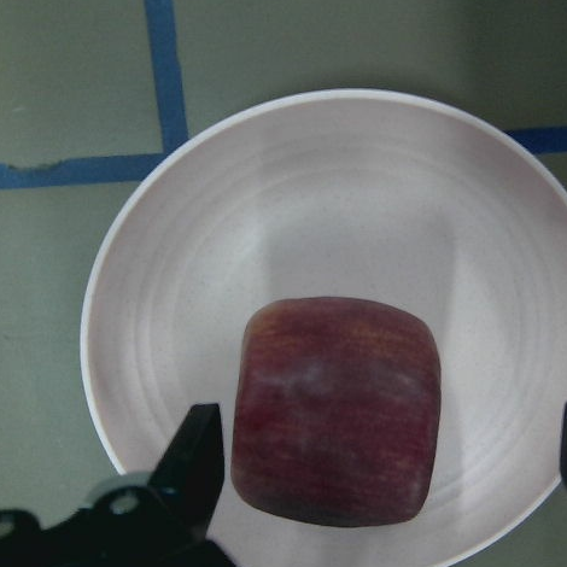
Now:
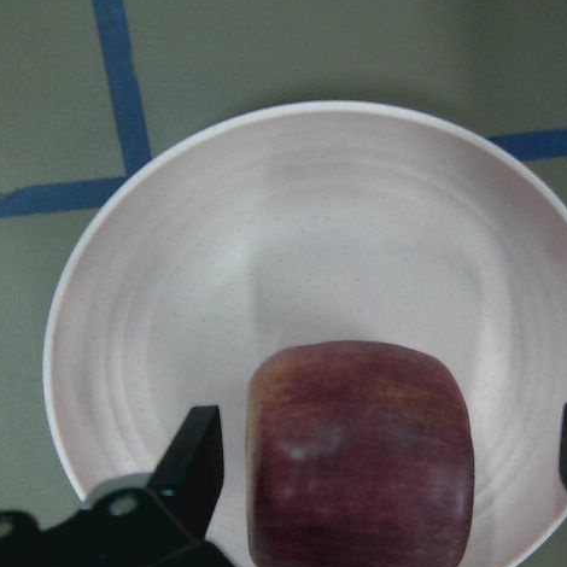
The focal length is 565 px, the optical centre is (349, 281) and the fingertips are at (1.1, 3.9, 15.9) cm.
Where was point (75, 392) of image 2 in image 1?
[106, 353]
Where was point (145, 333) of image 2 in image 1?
[173, 300]
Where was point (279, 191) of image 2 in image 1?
[302, 171]
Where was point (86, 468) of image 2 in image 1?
[113, 424]
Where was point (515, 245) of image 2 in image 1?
[517, 227]
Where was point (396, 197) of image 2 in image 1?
[410, 181]
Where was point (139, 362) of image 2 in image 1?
[166, 327]
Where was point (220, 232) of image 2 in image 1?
[248, 207]
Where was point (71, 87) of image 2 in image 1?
[118, 69]
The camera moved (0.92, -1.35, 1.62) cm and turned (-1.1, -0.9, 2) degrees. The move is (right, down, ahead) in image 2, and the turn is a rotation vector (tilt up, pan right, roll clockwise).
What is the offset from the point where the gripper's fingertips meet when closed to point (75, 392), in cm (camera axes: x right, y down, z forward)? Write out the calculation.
In image 1: (106, 353)
Lens distortion: small
With the camera's turn undone = (106, 353) rotated by (1.1, 0.9, -2) degrees = (119, 350)
Shift in x = 119 - 75 = 44 px
Pixels from centre = 119 - 349 = -230 px
Depth = (focal length * move right - pixels from centre * move ahead) / shift = (565 * 0.92 - (-230) * 1.62) / 44 = (519.8 - (-372.6)) / 44 = 892.4 / 44 = 20.3 cm
Right of the camera = (x - centre x) * depth / focal length = (75 - 349) * 20.3 / 565 = -9.8 cm
Down from the camera = (y - centre y) * depth / focal length = (392 - 281) * 20.3 / 565 = 4.0 cm
From the fingertips = (right, down, depth) - fingertips = (-9.8, 4.0, 20.3) - (1.1, 3.9, 15.9) = (-10.9, 0.1, 4.4) cm
Would the fingertips close on that exact spot? no
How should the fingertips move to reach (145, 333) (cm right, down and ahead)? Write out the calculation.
In image 1: (173, 300)
Lens distortion: small
With the camera's turn undone = (173, 300) rotated by (1.1, 0.9, -2) degrees = (183, 295)
Shift in x = 183 - 145 = 38 px
Pixels from centre = 183 - 349 = -166 px
Depth = (focal length * move right - pixels from centre * move ahead) / shift = (565 * 0.92 - (-166) * 1.62) / 38 = (519.8 - (-268.92)) / 38 = 788.72 / 38 = 20.8 cm
Right of the camera = (x - centre x) * depth / focal length = (145 - 349) * 20.8 / 565 = -7.5 cm
Down from the camera = (y - centre y) * depth / focal length = (333 - 281) * 20.8 / 565 = 1.9 cm
From the fingertips = (right, down, depth) - fingertips = (-7.5, 1.9, 20.8) - (1.1, 3.9, 15.9) = (-8.6, -2.0, 4.9) cm
Would the fingertips close on that exact spot? no
